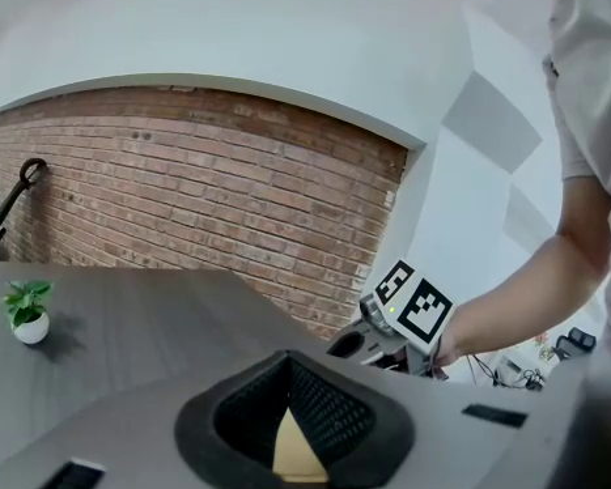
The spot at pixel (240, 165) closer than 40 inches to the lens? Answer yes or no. yes
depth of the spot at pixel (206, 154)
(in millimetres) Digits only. 677
